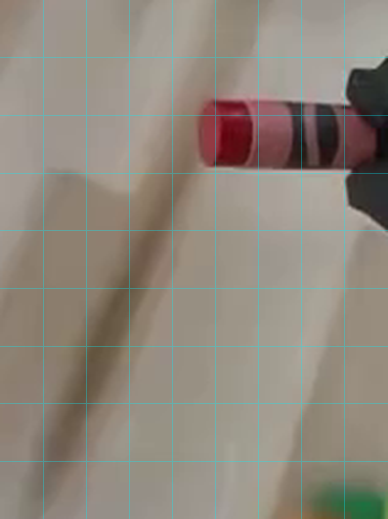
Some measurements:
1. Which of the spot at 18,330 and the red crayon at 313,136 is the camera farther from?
The spot at 18,330.
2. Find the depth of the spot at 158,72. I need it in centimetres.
It's about 15.6 cm away.
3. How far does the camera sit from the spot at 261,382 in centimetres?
15.9 cm from the camera.
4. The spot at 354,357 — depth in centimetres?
Somewhere near 16.3 cm.
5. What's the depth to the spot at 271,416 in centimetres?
Its depth is about 16.0 cm.
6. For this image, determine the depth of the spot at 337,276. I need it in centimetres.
I'd say 16.3 cm.
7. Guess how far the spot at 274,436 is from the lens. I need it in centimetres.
The camera is 16.0 cm from the spot at 274,436.
